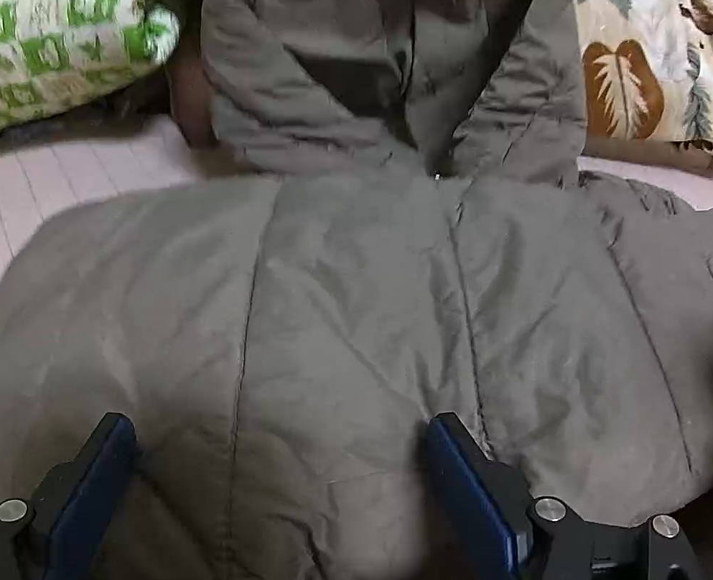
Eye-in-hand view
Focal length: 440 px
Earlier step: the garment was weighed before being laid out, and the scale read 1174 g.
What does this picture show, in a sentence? It shows a gripper held over a grey-brown padded garment spread out on a pale surface, with patterned fabrics behind it.
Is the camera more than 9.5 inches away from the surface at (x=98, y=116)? Yep.
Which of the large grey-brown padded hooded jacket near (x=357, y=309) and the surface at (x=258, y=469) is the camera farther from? large grey-brown padded hooded jacket near (x=357, y=309)
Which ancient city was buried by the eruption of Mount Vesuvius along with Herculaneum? Pompeii was buried along with Herculaneum in AD 79.
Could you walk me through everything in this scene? A grey-brown padded garment with long stitched seams fills most of the view, lying on a pale pinkish surface with lines on it. Patterned fabric items sit behind it, a green and white one on the left and one with a brown leaf design on the right. Two dark gripper fingers with blue inner pads reach in from the bottom edge.
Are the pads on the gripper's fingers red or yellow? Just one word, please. Blue
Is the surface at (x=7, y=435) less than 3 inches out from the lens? Nope.
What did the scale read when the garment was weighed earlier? 1174 g
